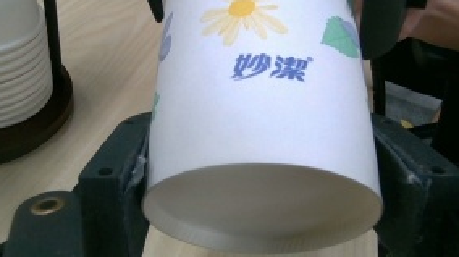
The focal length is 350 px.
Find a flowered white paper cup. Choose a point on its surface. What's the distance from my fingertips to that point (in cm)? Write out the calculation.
Where the fingertips would meet: at (251, 138), depth ≈ 11.4 cm
Flowered white paper cup: at (262, 175), depth ≈ 5.9 cm
Forward = object depth - fingertip depth = 5.9 - 11.4 = -5.5 cm
Right of the fingertips ≈ -0.3 cm
Down from the fingertips ≈ 0.3 cm
Total distance = sqrt(forward^2 + right^2 + down^2) = sqrt((-5.5)^2 + (-0.3)^2 + 0.3^2) = 5.5 cm
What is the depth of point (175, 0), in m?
0.087
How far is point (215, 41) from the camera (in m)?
0.070
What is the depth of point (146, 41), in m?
0.314
